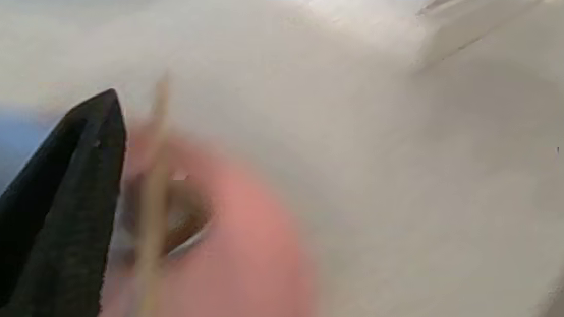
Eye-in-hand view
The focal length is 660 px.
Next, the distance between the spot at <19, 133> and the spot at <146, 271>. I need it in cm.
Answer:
About 7.9 centimetres.
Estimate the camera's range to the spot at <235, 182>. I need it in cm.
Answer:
About 31.8 centimetres.
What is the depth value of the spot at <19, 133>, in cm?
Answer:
About 28.0 centimetres.
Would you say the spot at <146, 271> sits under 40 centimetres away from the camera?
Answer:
Yes.
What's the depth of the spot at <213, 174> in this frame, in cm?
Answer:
About 32.1 centimetres.
